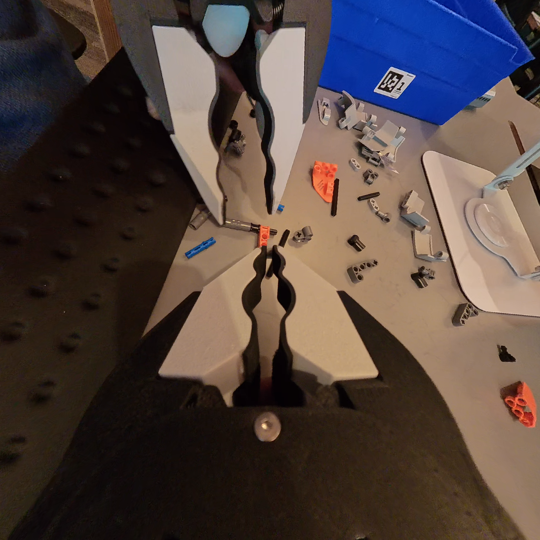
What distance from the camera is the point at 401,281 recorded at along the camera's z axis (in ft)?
0.730

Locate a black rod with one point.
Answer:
[270,270]

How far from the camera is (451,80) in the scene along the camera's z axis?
0.953 feet

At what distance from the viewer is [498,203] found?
12.67 inches

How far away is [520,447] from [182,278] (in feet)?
1.051

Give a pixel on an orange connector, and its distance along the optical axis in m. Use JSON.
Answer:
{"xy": [264, 235], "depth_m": 0.184}

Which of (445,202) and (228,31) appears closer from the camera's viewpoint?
(228,31)

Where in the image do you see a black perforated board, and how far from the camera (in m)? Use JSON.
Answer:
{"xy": [73, 233], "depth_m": 0.127}

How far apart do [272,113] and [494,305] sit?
0.300m

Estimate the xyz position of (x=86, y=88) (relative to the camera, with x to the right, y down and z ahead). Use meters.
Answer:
(-0.131, -0.129, 0.162)

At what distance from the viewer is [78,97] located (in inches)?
6.18

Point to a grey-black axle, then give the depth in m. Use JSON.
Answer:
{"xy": [242, 225], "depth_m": 0.181}

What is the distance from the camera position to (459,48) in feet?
0.836

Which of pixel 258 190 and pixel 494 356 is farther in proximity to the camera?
pixel 494 356

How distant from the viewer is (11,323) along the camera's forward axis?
4.17 inches

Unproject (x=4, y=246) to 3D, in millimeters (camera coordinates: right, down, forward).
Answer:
(-135, -12, 115)

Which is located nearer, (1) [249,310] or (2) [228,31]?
(1) [249,310]

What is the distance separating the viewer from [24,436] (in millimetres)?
95

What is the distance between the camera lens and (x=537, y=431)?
210 mm

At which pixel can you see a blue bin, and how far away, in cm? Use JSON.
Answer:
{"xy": [423, 52], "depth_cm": 25.8}

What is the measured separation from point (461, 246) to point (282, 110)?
0.265 metres

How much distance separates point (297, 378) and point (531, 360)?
0.324 metres
